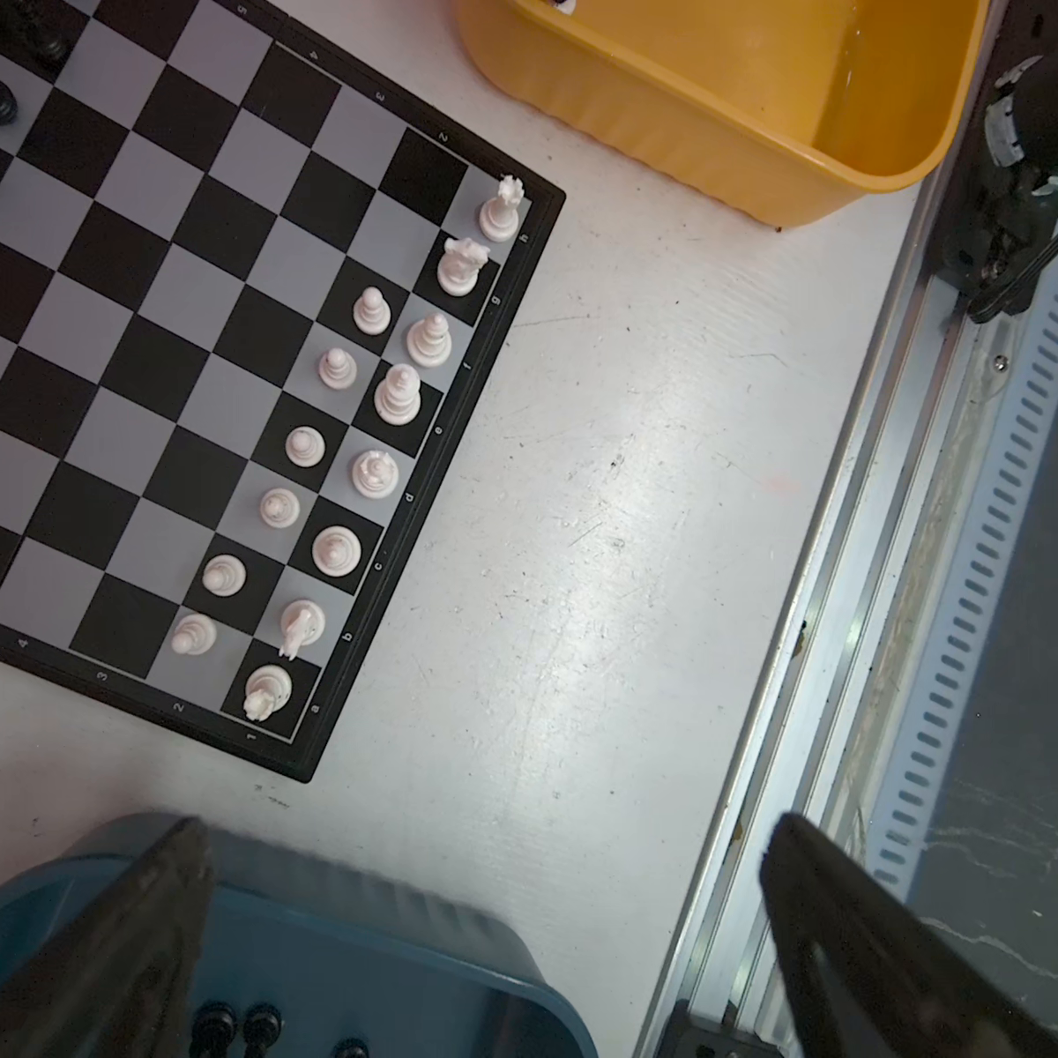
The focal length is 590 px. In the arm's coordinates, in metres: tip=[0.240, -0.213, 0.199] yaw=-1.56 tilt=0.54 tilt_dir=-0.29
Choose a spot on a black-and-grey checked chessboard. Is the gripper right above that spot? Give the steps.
Black-and-grey checked chessboard: at (6, 475)
Where the gripper would land: (403, 653)
Gap right in the image: about -0.158 m
Gap up in the image: about 0.074 m
Image right, in the arm's axes = (cos(yaw), sin(yaw)) = (cos(-1.56), sin(-1.56)) = (0.011, -1.000)
Image up, in the arm's axes = (-sin(yaw), cos(yaw)) = (1.000, 0.011)
Move = gap right * image right + gap up * image up = -0.158 * (0.011, -1.000) + 0.074 * (1.000, 0.011) = (0.072, 0.159) m
New position = tip + move = (0.240, -0.213) + (0.072, 0.159) = (0.312, -0.054) m
Distance to move = sqrt(0.072^2 + 0.159^2) = 0.175 m
Lined up (within 0.02 m)? 0.175 >= 0.02, so no
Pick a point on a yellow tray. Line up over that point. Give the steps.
Yellow tray: at (793, 104)
Where the gripper would land: (403, 653)
Gap right in the image: about 0.211 m
Gap up in the image: about 0.274 m
Image right, in the arm's axes = (cos(yaw), sin(yaw)) = (cos(-1.56), sin(-1.56)) = (0.011, -1.000)
Image up, in the arm's axes = (-sin(yaw), cos(yaw)) = (1.000, 0.011)
Move = gap right * image right + gap up * image up = 0.211 * (0.011, -1.000) + 0.274 * (1.000, 0.011) = (0.276, -0.208) m
New position = tip + move = (0.240, -0.213) + (0.276, -0.208) = (0.516, -0.421) m
Distance to move = sqrt(0.276^2 + (-0.208)^2) = 0.346 m
Lined up before moving (within 0.02 m)? 0.346 >= 0.02, so no
